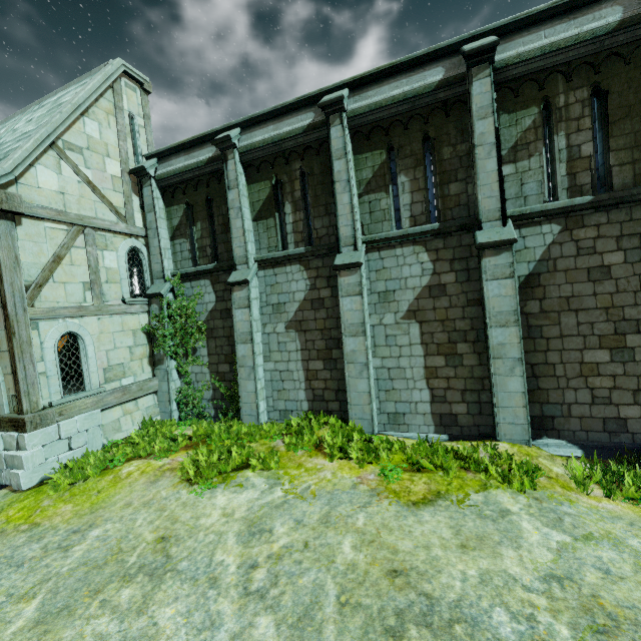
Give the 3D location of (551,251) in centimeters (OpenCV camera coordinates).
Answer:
(560, -167, 778)

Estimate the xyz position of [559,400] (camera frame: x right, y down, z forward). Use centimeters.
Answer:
(574, 191, 770)

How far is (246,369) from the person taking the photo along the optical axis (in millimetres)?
10391

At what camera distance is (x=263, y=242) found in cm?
1077

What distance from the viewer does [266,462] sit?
7.23m

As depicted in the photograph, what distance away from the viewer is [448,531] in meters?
4.86

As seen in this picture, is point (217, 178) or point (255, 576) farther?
point (217, 178)

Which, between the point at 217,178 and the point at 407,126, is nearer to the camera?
the point at 407,126

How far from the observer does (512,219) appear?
8039mm

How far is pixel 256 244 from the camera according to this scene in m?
10.9

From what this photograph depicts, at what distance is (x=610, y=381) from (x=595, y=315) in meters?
1.52

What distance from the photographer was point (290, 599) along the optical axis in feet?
13.7

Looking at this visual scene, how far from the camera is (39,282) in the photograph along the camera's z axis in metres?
8.83

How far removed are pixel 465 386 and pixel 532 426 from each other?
5.72 feet

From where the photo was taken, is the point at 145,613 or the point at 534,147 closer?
the point at 145,613

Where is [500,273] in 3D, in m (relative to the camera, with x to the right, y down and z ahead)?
(4.32, -1.12, 7.70)

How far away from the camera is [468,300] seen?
8.46m

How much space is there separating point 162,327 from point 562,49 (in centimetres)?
1368

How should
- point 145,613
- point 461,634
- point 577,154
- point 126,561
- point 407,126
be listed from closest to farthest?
point 461,634 < point 145,613 < point 126,561 < point 577,154 < point 407,126

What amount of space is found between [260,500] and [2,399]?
311 inches

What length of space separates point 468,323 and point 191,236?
989 cm

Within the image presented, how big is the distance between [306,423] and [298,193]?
7.05 meters

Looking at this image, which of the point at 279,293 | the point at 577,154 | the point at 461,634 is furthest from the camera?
the point at 279,293
